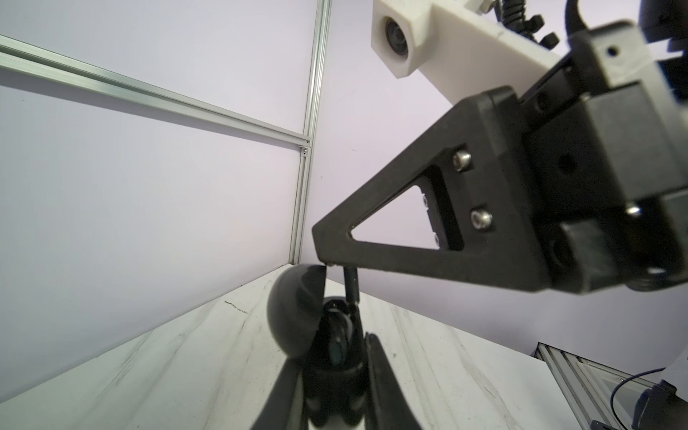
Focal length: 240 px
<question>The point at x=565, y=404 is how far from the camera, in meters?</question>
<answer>About 0.437 meters.</answer>
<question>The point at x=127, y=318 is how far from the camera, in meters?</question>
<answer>About 0.429 meters.</answer>
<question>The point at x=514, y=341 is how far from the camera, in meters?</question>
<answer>About 0.635 meters.</answer>
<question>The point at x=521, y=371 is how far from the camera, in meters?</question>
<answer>About 0.501 meters.</answer>
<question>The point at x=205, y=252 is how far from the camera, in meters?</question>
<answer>About 0.546 meters.</answer>
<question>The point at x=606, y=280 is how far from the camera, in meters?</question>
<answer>About 0.066 meters.</answer>
